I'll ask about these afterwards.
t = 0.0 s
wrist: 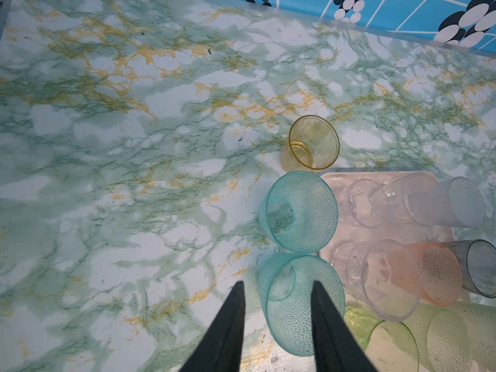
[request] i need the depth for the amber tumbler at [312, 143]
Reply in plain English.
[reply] That's 34.0 centimeters.
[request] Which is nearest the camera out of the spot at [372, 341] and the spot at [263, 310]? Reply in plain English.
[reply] The spot at [263, 310], by the look of it.
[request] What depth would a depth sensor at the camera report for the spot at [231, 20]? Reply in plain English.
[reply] The camera is 37.6 centimeters from the spot at [231, 20].
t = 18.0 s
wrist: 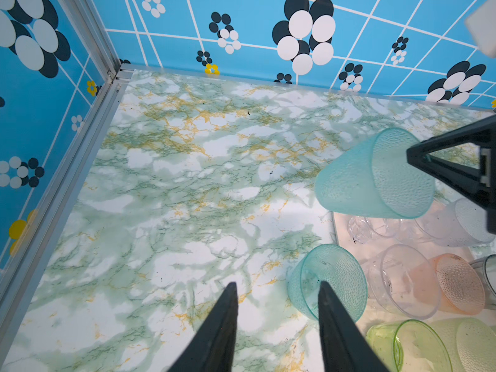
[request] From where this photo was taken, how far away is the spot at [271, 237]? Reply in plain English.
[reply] Its depth is about 36.4 centimeters.
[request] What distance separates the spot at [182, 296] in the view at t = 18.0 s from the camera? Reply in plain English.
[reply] Maybe 32.4 centimeters.
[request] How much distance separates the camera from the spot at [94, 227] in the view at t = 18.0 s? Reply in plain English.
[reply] The spot at [94, 227] in the view at t = 18.0 s sits about 36.2 centimeters away.
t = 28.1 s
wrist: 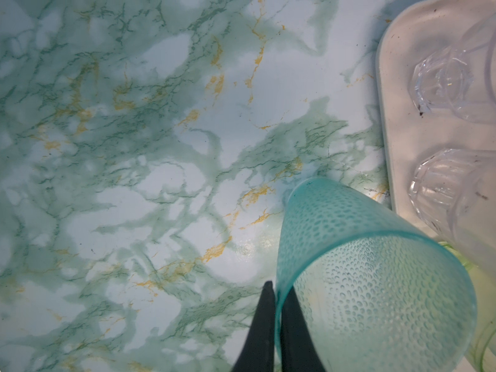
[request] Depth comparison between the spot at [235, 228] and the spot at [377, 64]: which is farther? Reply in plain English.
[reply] The spot at [235, 228] is farther.
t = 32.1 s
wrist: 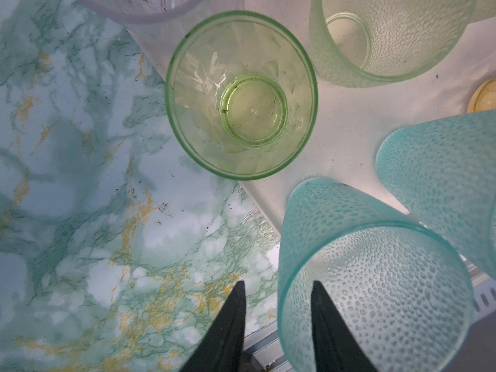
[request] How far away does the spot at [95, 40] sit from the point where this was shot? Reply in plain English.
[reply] Around 17.9 centimeters.
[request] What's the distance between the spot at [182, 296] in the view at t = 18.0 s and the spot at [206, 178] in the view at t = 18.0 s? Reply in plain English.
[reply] Roughly 18.2 centimeters.
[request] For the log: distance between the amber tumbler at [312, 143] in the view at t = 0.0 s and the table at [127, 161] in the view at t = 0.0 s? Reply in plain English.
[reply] It comes to 27.7 centimeters.
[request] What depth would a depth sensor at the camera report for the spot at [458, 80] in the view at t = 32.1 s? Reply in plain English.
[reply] Approximately 14.7 centimeters.
